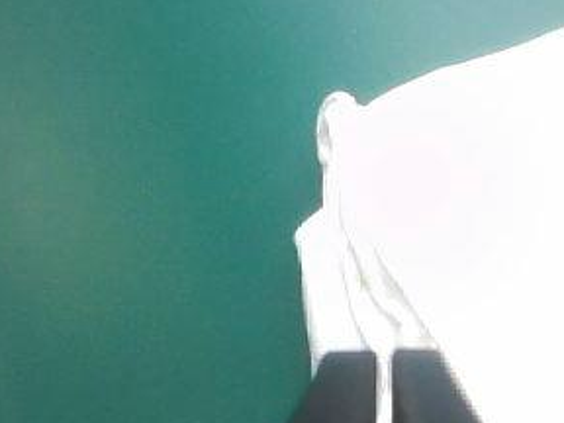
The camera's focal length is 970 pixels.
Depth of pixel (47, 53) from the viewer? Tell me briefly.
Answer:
Somewhere near 461 millimetres.
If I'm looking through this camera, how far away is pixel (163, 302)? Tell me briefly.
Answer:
I'd estimate 412 millimetres.
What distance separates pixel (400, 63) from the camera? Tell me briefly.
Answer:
Roughly 409 millimetres from the viewpoint.
